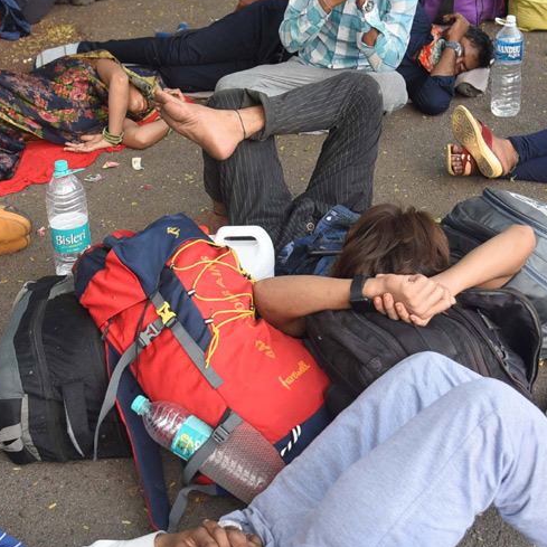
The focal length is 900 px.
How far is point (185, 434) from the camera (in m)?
2.32
